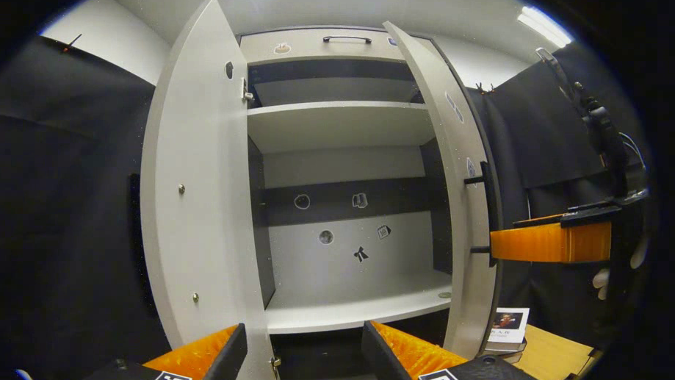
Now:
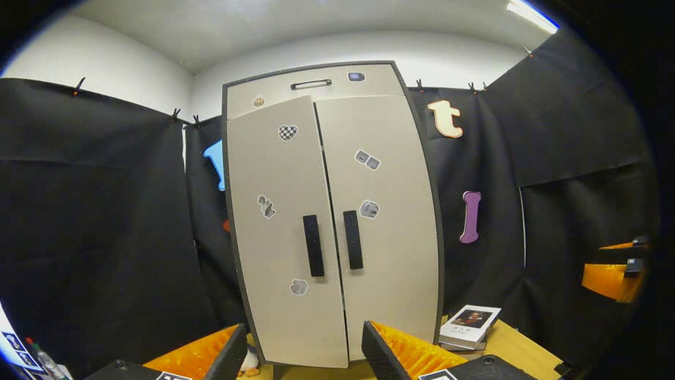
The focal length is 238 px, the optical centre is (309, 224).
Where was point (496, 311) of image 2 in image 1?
[525, 311]
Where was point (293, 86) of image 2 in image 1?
[326, 39]
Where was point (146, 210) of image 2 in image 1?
[110, 191]
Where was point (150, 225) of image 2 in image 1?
[113, 209]
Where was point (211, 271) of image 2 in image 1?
hidden
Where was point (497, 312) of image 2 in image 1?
[527, 313]
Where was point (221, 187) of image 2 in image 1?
hidden
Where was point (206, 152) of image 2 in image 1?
hidden
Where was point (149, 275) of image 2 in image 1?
[108, 274]
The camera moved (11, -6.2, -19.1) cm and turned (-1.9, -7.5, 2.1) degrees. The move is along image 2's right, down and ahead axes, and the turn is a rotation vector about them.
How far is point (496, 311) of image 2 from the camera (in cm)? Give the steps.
In image 1: (525, 311)
Lens distortion: too large to triangulate
Estimated depth ≈ 54.8 cm
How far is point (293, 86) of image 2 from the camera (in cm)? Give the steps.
In image 1: (326, 39)
Lens distortion: too large to triangulate
Estimated depth ≈ 54.2 cm
